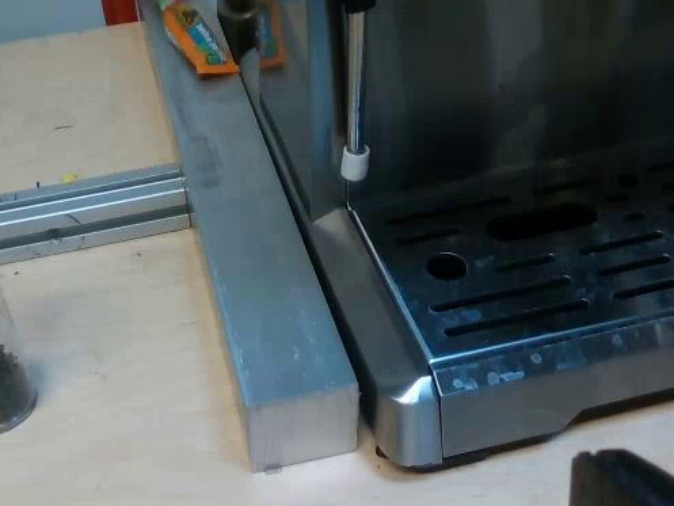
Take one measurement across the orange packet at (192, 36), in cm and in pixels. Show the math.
Actual size ≈ 2.5 cm
Opposite edges: (178, 47), (207, 25)
Apparent size = √((207 − 178)² + (47 − 25)²) = 36 px
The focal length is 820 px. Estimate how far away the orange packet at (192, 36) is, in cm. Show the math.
Depth = focal length × actual size / apparent size = 820 × 2.5 / 36 = 56.9 cm
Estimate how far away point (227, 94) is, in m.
0.512
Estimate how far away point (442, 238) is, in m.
0.402
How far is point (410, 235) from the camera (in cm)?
40.5
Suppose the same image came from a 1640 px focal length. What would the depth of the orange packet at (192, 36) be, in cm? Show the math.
Depth = focal length × actual size / apparent size = 1640 × 2.5 / 36 = 113.9 cm
